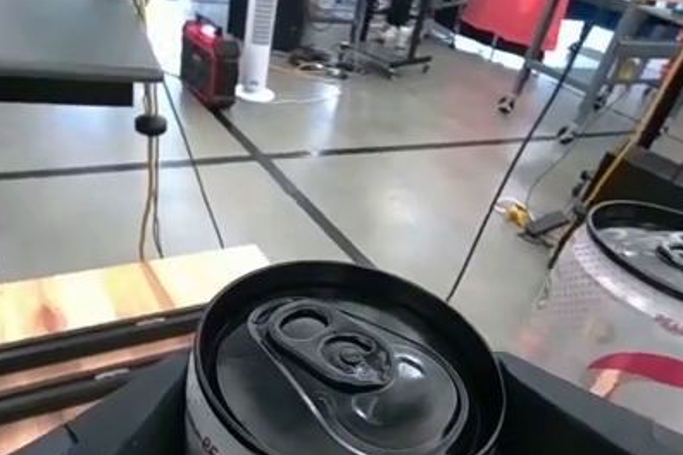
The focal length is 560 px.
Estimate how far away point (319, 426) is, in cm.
9.0
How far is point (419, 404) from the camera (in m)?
0.097
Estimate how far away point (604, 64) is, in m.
3.418
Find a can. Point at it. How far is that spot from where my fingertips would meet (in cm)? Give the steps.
Where the fingertips would meet: pixel (345, 374), depth: about 10.9 cm
Can: pixel (344, 386), depth: about 9.6 cm
Forward = object depth - fingertip depth = 9.6 - 10.9 = -1.3 cm
Right of the fingertips: about -0.2 cm
Down from the fingertips: about 0.0 cm
Total distance = sqrt(forward^2 + right^2 + down^2) = sqrt((-1.3)^2 + (-0.2)^2 + 0.0^2) = 1.3 cm
